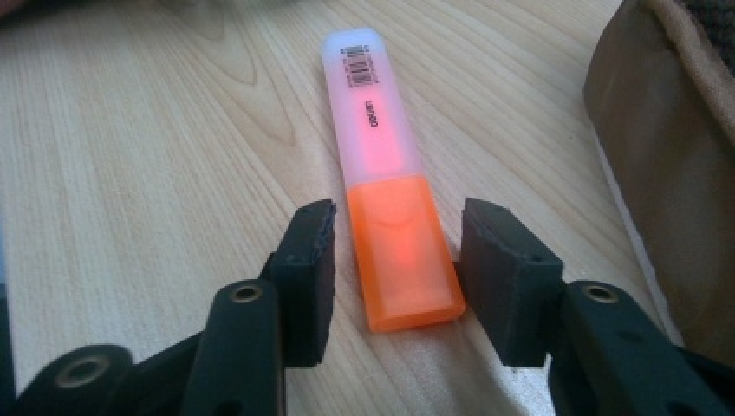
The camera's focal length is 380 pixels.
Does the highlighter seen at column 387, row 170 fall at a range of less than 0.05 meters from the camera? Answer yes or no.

no

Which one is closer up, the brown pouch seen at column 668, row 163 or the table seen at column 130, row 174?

The brown pouch is closer.

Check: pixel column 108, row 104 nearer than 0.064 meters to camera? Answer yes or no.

no

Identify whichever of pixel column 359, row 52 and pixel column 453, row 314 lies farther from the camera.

That would be pixel column 359, row 52.

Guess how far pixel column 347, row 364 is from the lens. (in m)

The depth is 0.098 meters.

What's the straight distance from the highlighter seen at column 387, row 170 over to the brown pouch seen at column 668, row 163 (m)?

Around 0.075 meters, point to point.

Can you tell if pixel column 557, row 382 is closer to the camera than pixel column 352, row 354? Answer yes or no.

yes

